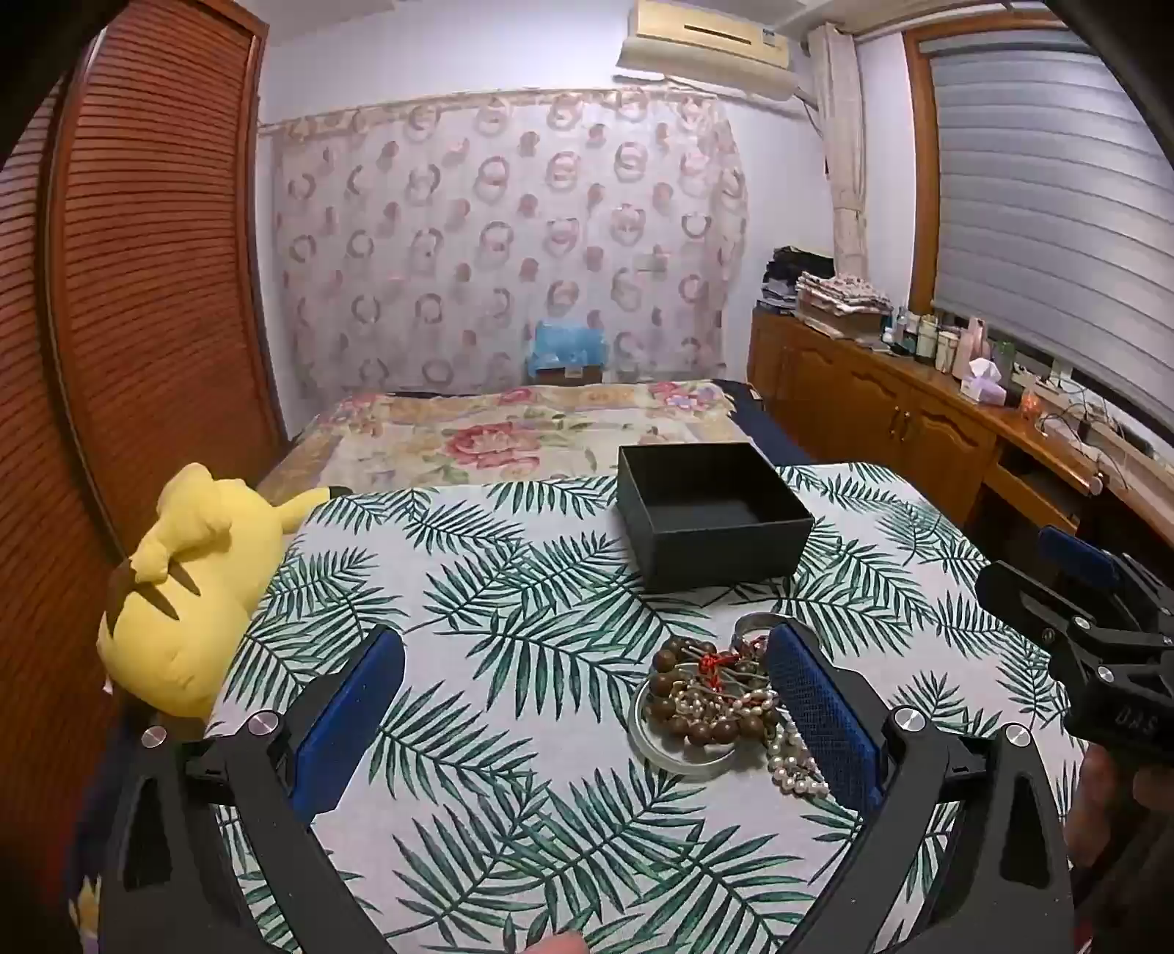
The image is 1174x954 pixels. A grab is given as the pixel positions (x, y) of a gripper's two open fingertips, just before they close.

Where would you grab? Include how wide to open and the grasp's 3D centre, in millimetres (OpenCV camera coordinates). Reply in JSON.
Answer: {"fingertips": [[593, 500], [661, 511]], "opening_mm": 57, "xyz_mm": [33, 5, 372]}

